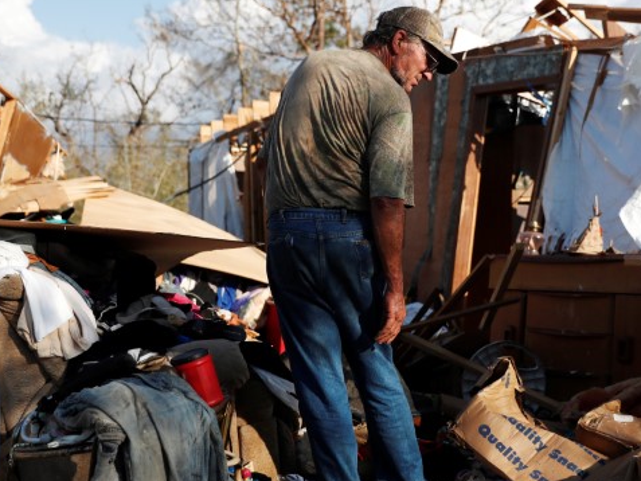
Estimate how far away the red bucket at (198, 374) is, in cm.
378.9
